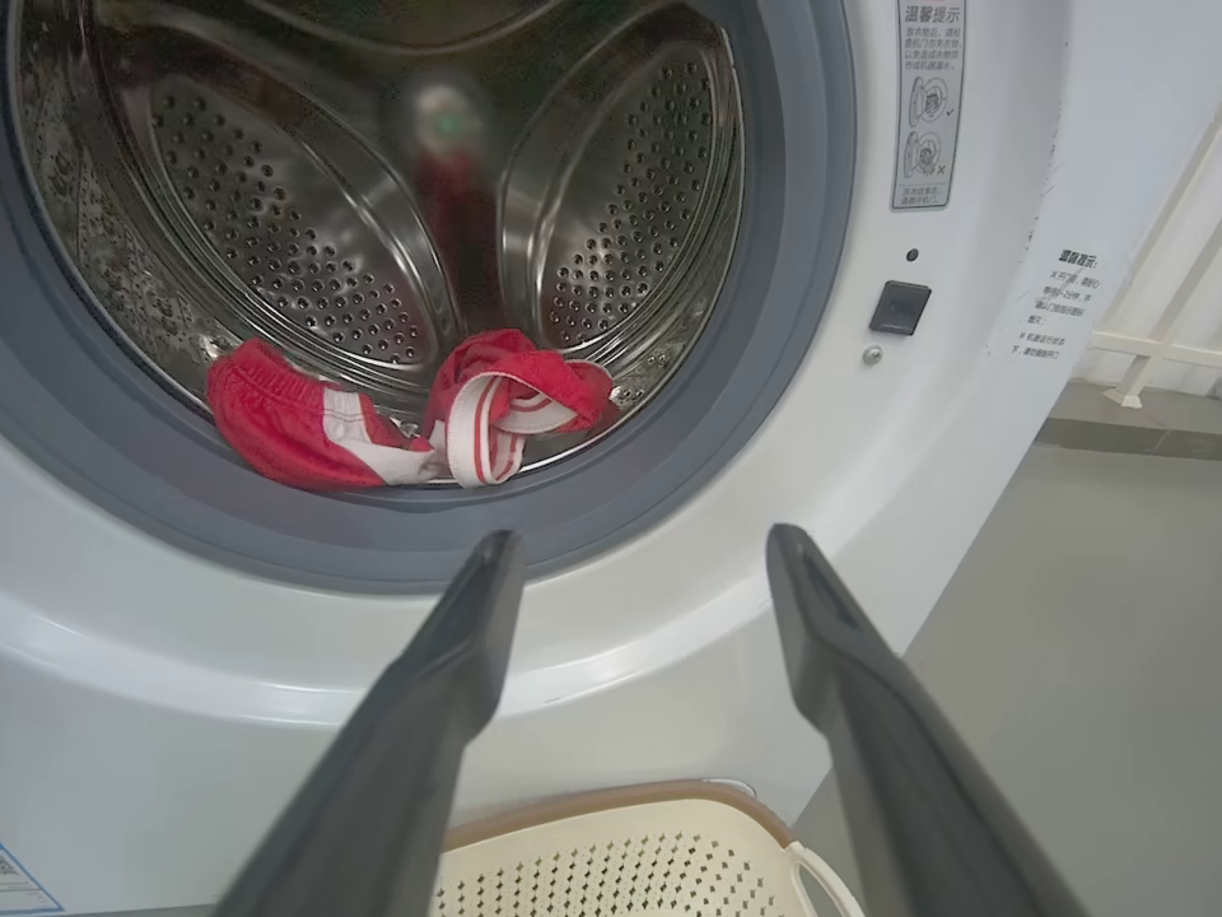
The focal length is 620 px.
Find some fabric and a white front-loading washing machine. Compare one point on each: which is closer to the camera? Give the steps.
Fabric: pixel (307, 428), depth ≈ 30.6 cm
White front-loading washing machine: pixel (793, 201), depth ≈ 22.8 cm
Comparison: 22.8 < 30.6
Closer to the camera: white front-loading washing machine
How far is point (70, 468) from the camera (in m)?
0.23
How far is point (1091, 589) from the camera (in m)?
0.91
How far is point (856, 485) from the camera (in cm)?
30.6
